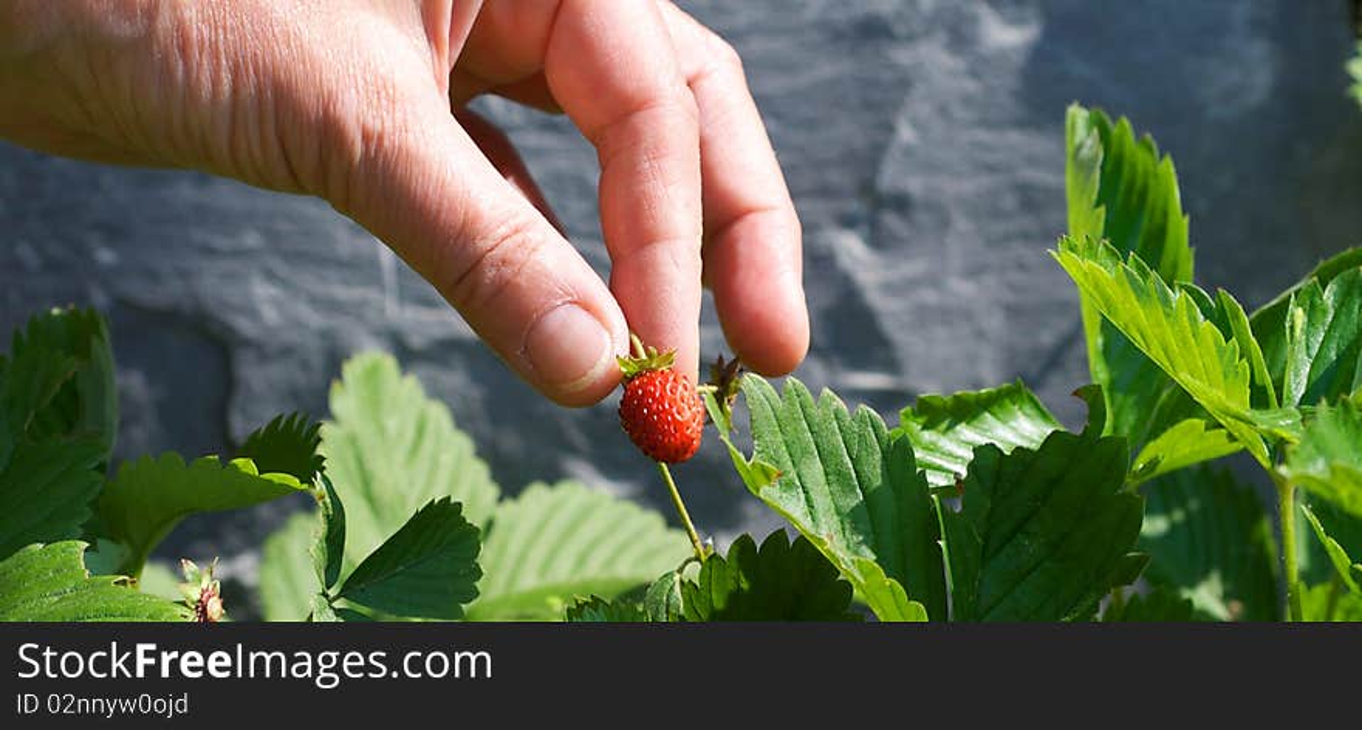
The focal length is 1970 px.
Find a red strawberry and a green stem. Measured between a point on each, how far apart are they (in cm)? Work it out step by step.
Red strawberry: at (660, 407), depth ≈ 32.1 cm
Green stem: at (1290, 548), depth ≈ 28.5 cm
Offset in the image plane ≈ 9.4 cm
Depth offset = 32.1 - 28.5 = 3.6 cm
Distance = sqrt(offset in the image plane^2 + depth offset^2) = sqrt(9.4^2 + 3.6^2) = 10.1 cm
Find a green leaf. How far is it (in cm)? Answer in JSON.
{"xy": [1130, 226], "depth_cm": 33.3}
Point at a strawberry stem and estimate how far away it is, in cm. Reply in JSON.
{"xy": [683, 512], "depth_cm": 28.1}
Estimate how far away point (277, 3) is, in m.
0.365
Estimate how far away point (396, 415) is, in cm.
41.1
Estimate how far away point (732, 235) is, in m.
0.463
